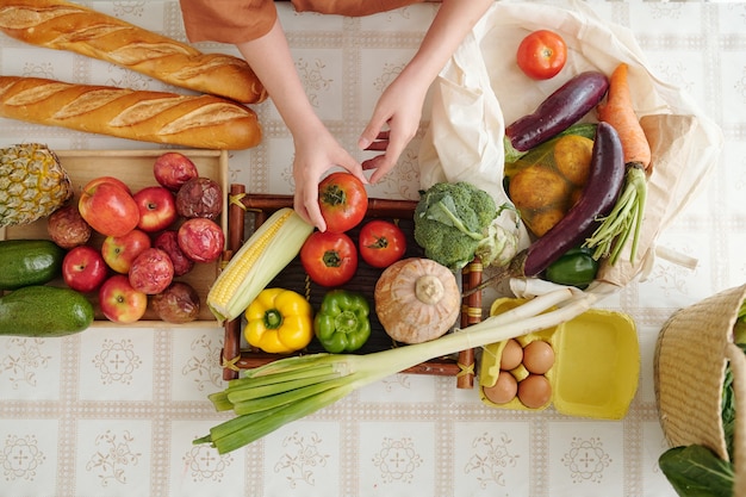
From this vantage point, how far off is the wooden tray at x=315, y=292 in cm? 128
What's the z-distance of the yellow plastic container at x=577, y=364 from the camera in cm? 129
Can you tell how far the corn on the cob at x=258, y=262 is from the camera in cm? 122
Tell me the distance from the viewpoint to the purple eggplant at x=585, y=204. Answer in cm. 122
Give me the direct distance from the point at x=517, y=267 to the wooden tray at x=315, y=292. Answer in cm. 28
